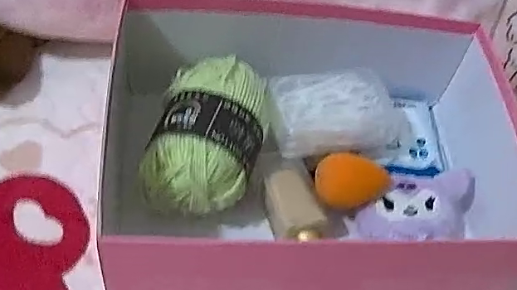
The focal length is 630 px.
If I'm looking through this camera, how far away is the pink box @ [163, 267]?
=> Its depth is about 34.3 centimeters.
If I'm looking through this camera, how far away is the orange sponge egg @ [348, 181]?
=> Its depth is about 43.0 centimeters.
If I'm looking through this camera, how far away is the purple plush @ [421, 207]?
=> Its depth is about 44.3 centimeters.
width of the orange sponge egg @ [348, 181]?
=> Best guess: 5.4 centimeters.
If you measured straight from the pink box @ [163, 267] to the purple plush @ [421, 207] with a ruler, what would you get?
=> roughly 19.7 centimeters
